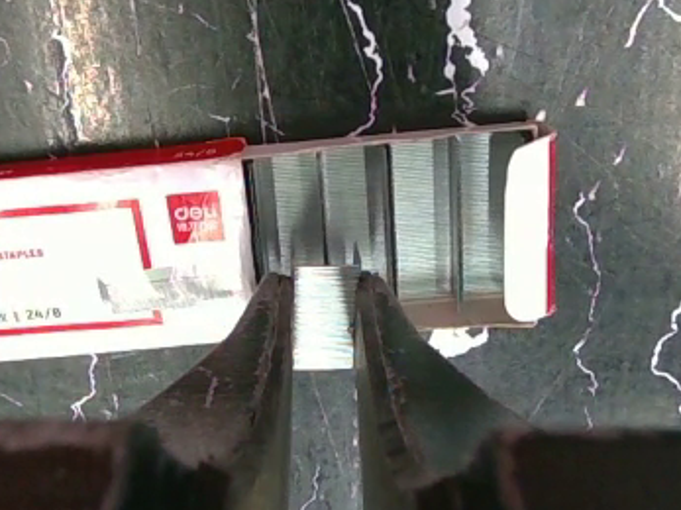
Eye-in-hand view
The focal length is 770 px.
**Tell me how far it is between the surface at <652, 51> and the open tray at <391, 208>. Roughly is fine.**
6cm

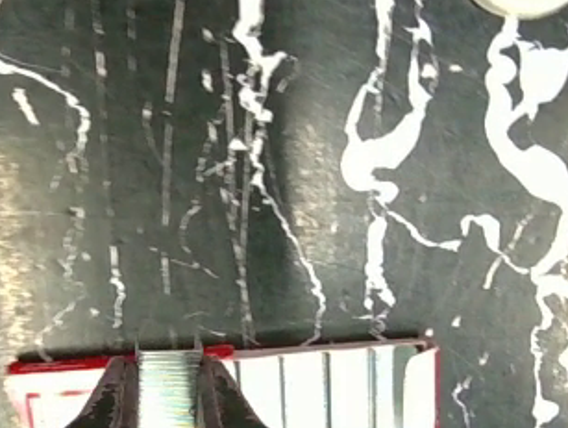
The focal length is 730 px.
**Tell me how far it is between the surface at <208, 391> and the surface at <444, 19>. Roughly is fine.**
13cm

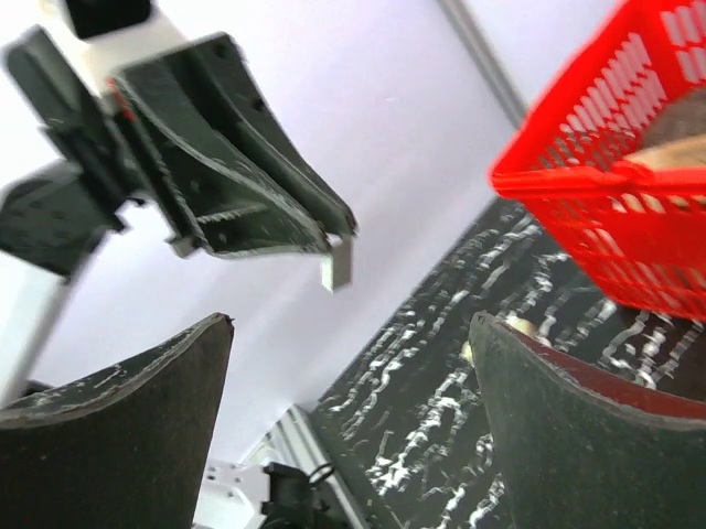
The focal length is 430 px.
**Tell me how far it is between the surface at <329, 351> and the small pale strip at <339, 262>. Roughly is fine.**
66cm

